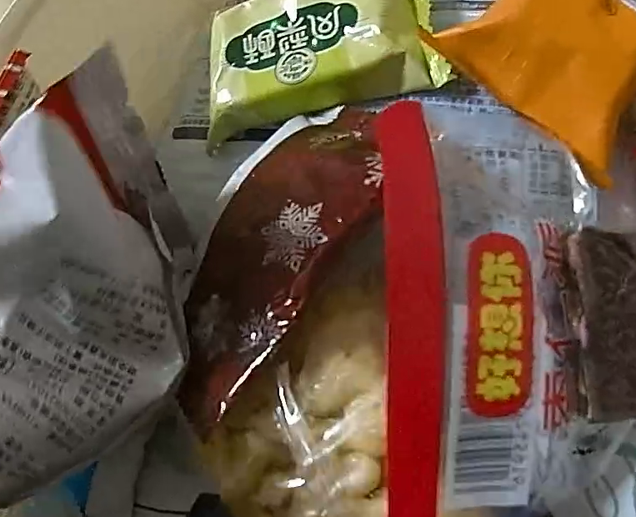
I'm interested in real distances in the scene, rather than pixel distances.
Prompt: What is the Euclidean distance between the spot at pixel (274,462) and the spot at pixel (580,271)?
Response: ~8.0 cm

Prompt: Can you measure the spot at pixel (621,278) to the spot at pixel (404,464)?
Response: ~6.2 cm

Prompt: Tell me: the spot at pixel (634,387) or the spot at pixel (244,286), which is nearer the camera?
Response: The spot at pixel (634,387)

Prompt: What distance separates the spot at pixel (245,374) from the spot at pixel (634,387)?
Response: ~8.6 cm

Prompt: Would you say the spot at pixel (621,278) sits under 20 cm away from the camera? Return a boolean.
Response: True

